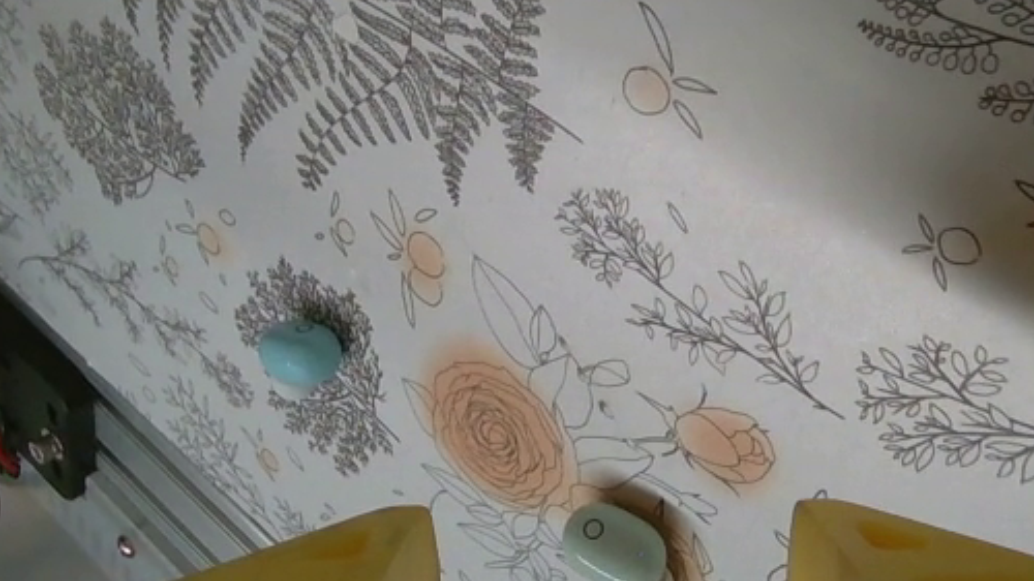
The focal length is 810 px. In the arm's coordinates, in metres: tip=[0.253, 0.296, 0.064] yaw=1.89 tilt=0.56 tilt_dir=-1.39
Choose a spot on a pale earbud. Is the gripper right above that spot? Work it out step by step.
Pale earbud: pixel (617, 551)
Spot straight below the gripper: (773, 350)
Gap right in the picture: about -0.025 m
Gap up in the picture: about -0.048 m
Picture right, in the arm's axes = (cos(yaw), sin(yaw)) = (cos(1.89), sin(1.89)) = (-0.314, 0.949)
Picture up, in the arm's axes = (-sin(yaw), cos(yaw)) = (-0.949, -0.314)
Move = gap right * picture right + gap up * picture up = -0.025 * (-0.314, 0.949) + (-0.048) * (-0.949, -0.314) = (0.053, -0.009) m
Target = tip + move = (0.253, 0.296) + (0.053, -0.009) = (0.306, 0.287) m
Length of the move = sqrt(0.053^2 + (-0.009)^2) = 0.054 m
Lined up (within 0.02 m)? 0.054 >= 0.02, so no
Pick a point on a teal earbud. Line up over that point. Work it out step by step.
Teal earbud: pixel (302, 350)
Spot straight below the gripper: (773, 350)
Gap right in the picture: about -0.112 m
Gap up in the picture: about -0.027 m
Picture right, in the arm's axes = (cos(yaw), sin(yaw)) = (cos(1.89), sin(1.89)) = (-0.314, 0.949)
Picture up, in the arm's axes = (-sin(yaw), cos(yaw)) = (-0.949, -0.314)
Move = gap right * picture right + gap up * picture up = -0.112 * (-0.314, 0.949) + (-0.027) * (-0.949, -0.314) = (0.061, -0.098) m
Target = tip + move = (0.253, 0.296) + (0.061, -0.098) = (0.314, 0.198) m
Length of the move = sqrt(0.061^2 + (-0.098)^2) = 0.115 m
Already lined up (within 0.02 m)? 0.115 >= 0.02, so no
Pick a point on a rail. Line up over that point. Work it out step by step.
Rail: pixel (154, 484)
Spot straight below the gripper: (773, 350)
Gap right in the picture: about -0.238 m
Gap up in the picture: about -0.127 m
Picture right, in the arm's axes = (cos(yaw), sin(yaw)) = (cos(1.89), sin(1.89)) = (-0.314, 0.949)
Picture up, in the arm's axes = (-sin(yaw), cos(yaw)) = (-0.949, -0.314)
Move = gap right * picture right + gap up * picture up = -0.238 * (-0.314, 0.949) + (-0.127) * (-0.949, -0.314) = (0.195, -0.186) m
Target = tip + move = (0.253, 0.296) + (0.195, -0.186) = (0.448, 0.110) m
Length of the move = sqrt(0.195^2 + (-0.186)^2) = 0.269 m
Already lined up (within 0.02 m)? 0.269 >= 0.02, so no
